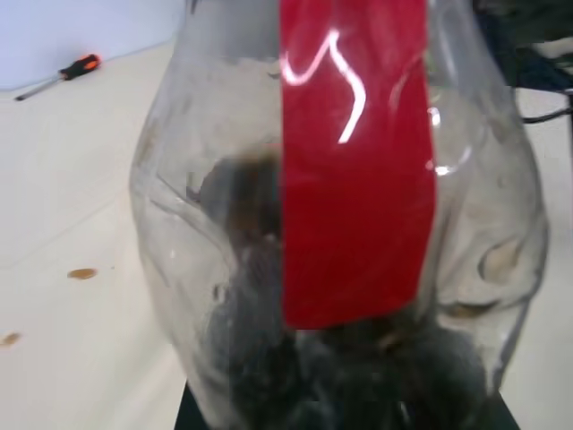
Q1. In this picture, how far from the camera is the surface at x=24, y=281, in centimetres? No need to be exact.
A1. about 28 cm

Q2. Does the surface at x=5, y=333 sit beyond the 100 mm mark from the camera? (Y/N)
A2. Y

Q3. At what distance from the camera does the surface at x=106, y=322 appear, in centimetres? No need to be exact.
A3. about 25 cm

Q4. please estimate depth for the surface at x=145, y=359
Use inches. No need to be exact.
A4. about 9 in

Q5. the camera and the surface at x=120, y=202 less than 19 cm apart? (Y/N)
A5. N

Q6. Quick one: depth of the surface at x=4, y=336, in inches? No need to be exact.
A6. about 9 in

